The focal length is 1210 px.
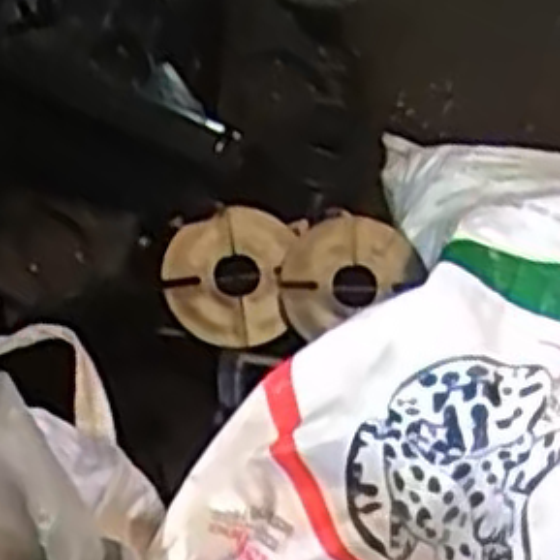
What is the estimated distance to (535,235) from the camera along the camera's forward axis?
0.874 meters

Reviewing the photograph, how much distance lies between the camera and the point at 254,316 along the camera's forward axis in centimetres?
96.1

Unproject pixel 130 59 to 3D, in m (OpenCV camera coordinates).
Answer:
(-0.128, -0.190, 1.031)

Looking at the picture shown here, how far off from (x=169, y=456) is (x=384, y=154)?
43.8cm

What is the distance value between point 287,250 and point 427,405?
0.221m

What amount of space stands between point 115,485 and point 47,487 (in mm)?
133

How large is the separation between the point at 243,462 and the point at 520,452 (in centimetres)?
18.4

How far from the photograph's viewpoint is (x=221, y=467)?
32.39 inches

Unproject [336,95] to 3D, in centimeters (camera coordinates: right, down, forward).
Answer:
(5.9, -19.4, 126.5)

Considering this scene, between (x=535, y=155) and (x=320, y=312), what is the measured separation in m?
0.237

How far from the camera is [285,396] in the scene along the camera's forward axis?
84.1 centimetres

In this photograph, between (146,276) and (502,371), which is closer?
(502,371)

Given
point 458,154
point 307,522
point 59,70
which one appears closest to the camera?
point 307,522

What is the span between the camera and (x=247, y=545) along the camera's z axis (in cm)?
80.9

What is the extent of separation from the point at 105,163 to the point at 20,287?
0.119 metres

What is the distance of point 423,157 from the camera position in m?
1.130

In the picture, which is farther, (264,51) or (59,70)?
(264,51)

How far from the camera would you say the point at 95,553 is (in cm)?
76.6

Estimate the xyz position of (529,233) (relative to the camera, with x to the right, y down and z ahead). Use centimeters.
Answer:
(17.9, -3.4, 87.2)

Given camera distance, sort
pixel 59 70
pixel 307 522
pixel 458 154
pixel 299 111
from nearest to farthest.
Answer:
pixel 307 522, pixel 59 70, pixel 458 154, pixel 299 111

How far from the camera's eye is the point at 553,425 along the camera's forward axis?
81.6 centimetres

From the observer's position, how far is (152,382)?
35.15 inches

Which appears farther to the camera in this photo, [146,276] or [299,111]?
[299,111]
